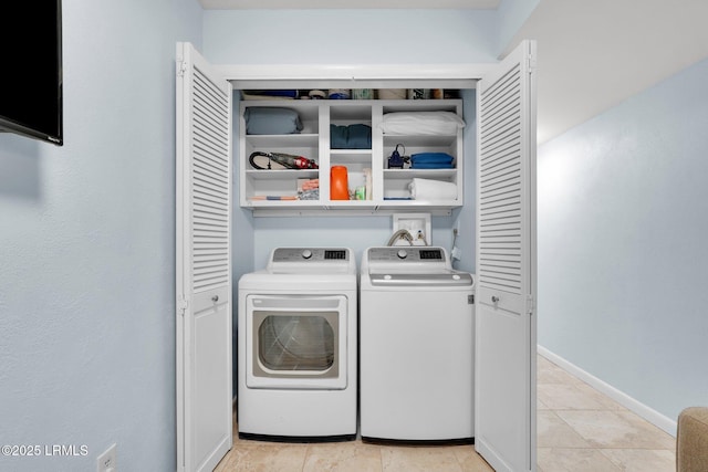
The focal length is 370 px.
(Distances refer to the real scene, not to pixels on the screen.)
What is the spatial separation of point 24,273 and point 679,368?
325 centimetres

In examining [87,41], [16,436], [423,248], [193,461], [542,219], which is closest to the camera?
[16,436]

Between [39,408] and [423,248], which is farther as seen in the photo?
[423,248]

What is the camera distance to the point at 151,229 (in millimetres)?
1585

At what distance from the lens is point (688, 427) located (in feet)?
2.95

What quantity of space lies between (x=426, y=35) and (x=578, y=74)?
1048 millimetres

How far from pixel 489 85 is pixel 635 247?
1689 millimetres

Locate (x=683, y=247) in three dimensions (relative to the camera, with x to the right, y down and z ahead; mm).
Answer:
(2034, 68, 2277)

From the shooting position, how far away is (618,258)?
111 inches

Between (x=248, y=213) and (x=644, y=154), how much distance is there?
2854mm

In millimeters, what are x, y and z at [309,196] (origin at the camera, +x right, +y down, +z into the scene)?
(-325, -289, 2672)

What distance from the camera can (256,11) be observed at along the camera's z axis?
2.22 m

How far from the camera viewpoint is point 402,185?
289 cm

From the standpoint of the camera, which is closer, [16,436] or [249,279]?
[16,436]

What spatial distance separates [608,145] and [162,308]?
334 centimetres

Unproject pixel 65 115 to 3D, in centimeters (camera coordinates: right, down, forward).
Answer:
(-90, -38, 116)

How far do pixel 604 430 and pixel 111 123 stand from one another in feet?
10.4

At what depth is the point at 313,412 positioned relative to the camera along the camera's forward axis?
2.16 metres

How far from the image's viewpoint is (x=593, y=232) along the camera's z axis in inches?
124

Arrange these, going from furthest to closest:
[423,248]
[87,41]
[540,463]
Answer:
[423,248], [540,463], [87,41]

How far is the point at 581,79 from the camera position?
96.5 inches

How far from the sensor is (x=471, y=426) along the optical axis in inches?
84.1

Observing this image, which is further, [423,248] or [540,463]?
[423,248]
